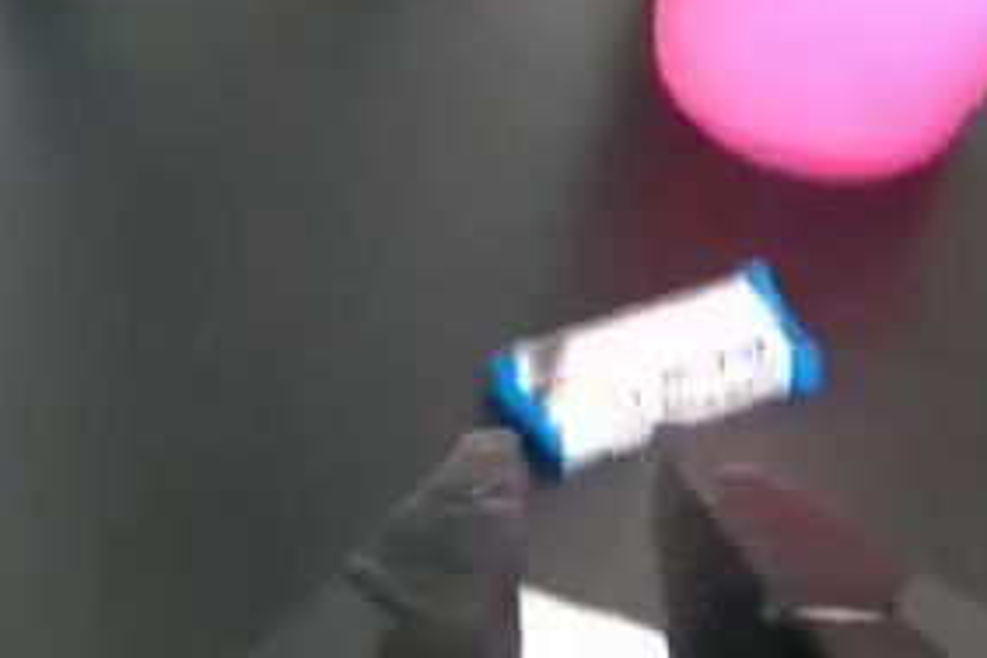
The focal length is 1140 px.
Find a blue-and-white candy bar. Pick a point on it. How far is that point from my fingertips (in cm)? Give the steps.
Where the fingertips would meet: pixel (576, 494), depth ≈ 10.9 cm
Blue-and-white candy bar: pixel (701, 355), depth ≈ 31.5 cm
Ahead = object depth - fingertip depth = 31.5 - 10.9 = 20.6 cm
Right of the fingertips ≈ 5.5 cm
Down from the fingertips ≈ -0.4 cm
Straight-line distance = √(ahead² + right² + down²) = √(20.6² + 5.5² + (-0.4)²) = 21.3 cm
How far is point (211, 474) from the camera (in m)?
0.296
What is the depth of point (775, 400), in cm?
31.5
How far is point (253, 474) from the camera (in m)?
0.296
